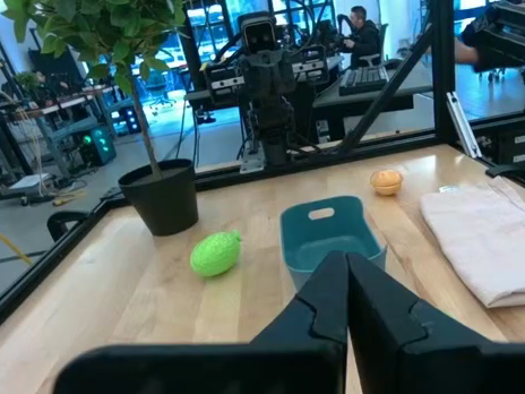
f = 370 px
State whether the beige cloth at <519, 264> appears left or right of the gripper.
right
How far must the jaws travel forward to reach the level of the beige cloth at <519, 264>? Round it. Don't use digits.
nine inches
